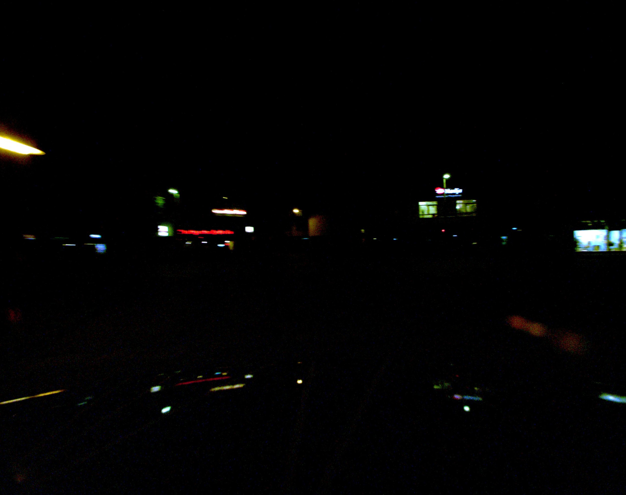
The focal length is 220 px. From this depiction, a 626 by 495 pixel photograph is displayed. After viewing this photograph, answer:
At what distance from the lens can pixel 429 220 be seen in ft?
82.1

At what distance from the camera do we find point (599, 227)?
87.8ft

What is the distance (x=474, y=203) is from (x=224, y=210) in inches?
1269

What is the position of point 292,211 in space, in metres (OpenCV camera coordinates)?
(-4.95, -8.68, 49.54)

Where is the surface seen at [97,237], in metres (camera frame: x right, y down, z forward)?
(-30.29, -1.68, 30.69)

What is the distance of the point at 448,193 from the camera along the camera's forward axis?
24.7m

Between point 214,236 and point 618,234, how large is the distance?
4700cm

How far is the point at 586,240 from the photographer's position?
23.8m

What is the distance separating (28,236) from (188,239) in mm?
25379

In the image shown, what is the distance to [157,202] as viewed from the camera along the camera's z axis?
78.8 feet

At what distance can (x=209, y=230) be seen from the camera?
105 feet

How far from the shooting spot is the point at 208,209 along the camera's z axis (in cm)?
3187

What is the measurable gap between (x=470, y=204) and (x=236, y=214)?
30885mm

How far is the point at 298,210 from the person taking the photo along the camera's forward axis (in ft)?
136

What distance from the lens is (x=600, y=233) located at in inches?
914

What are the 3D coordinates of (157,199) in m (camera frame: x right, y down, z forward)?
(-16.88, -5.37, 23.63)
